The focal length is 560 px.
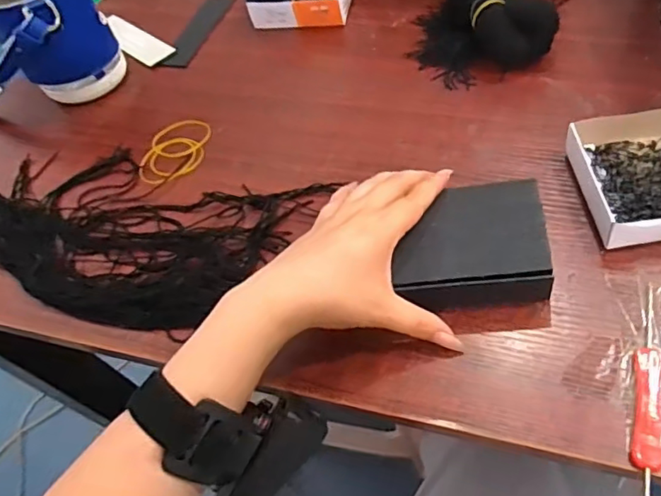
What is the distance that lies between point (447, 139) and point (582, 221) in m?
0.131

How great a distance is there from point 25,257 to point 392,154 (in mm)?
284

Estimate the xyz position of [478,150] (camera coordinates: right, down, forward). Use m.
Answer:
(0.118, -0.078, 0.431)

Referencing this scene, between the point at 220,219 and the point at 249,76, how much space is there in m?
0.182

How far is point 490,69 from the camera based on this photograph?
48.0 centimetres

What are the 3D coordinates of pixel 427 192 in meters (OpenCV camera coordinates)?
(0.062, -0.036, 0.351)

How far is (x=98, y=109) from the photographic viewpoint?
1.860 feet

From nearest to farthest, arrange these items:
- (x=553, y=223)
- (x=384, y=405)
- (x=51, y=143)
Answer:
(x=384, y=405)
(x=553, y=223)
(x=51, y=143)

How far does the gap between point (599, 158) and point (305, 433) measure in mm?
281

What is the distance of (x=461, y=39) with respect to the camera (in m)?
0.489

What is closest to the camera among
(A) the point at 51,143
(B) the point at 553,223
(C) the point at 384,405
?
(C) the point at 384,405

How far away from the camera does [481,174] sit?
16.28 inches

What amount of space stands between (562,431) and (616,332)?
6.9 centimetres

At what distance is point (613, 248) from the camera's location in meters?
0.347

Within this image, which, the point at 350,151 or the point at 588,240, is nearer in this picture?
the point at 588,240

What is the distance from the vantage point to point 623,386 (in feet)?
0.978

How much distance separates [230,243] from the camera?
420mm

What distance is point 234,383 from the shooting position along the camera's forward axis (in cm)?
29.6

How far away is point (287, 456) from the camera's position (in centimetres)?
32.5

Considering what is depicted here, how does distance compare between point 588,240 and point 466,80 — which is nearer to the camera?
point 588,240

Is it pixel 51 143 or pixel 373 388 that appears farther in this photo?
pixel 51 143

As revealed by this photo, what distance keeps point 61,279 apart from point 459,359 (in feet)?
0.949

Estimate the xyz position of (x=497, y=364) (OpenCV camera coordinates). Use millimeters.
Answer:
(99, 68, 326)
